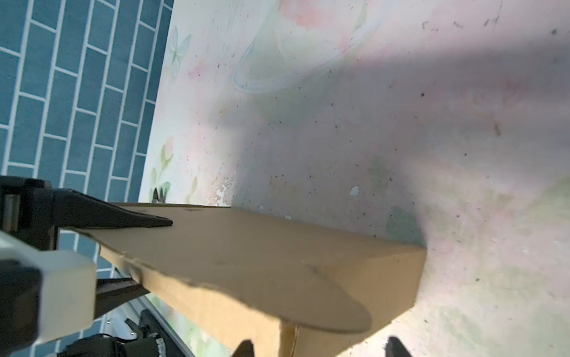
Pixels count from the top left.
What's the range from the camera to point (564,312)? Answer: 15.6 centimetres.
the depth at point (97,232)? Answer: 19.4 centimetres.
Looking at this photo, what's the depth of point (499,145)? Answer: 19.8 centimetres.
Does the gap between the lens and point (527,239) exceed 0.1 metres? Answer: Yep.
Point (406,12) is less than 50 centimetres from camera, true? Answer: Yep.
